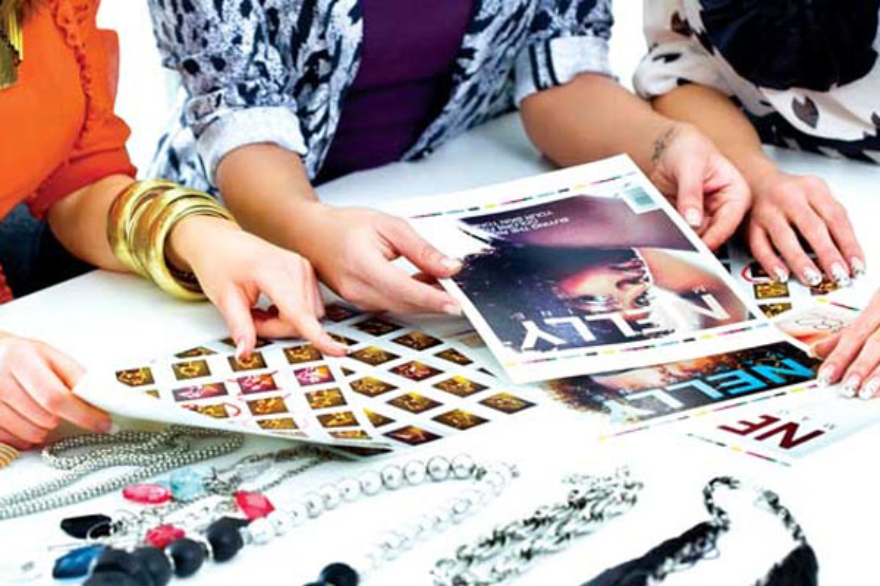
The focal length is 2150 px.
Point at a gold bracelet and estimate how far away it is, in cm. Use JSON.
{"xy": [154, 229], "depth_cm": 158.0}
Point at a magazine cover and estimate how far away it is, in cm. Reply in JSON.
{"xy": [587, 274], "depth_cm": 154.5}
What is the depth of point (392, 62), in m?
1.786
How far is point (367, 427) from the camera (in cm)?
137.4
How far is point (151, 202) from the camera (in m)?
1.593
